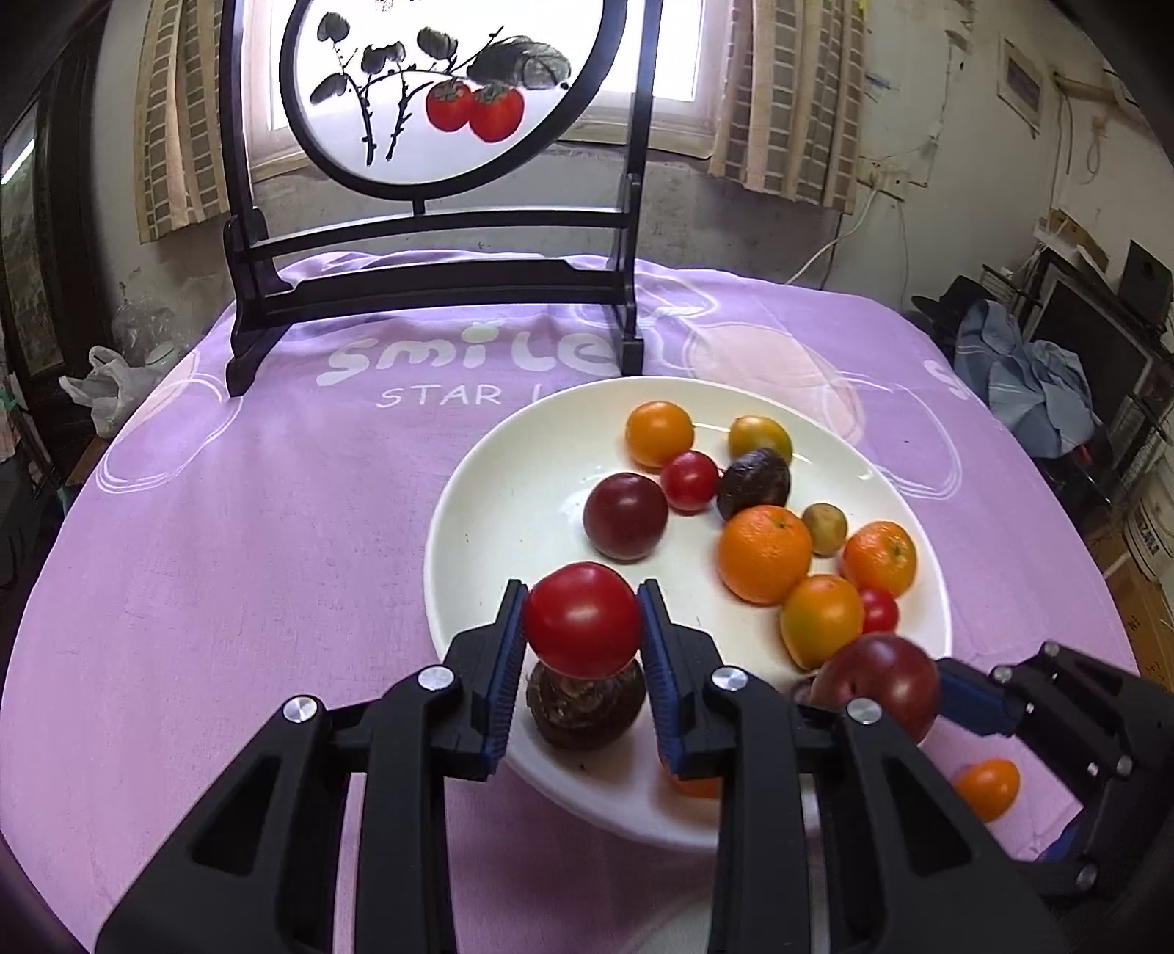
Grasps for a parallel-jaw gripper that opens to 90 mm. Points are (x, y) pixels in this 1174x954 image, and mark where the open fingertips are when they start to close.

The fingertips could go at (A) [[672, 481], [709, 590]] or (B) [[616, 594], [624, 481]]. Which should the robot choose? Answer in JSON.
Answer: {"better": "B", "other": "misses"}

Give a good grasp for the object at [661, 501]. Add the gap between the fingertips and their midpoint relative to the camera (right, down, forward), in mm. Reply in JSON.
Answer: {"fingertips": [[578, 506], [674, 551]], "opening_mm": 52, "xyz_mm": [22, 22, 216]}

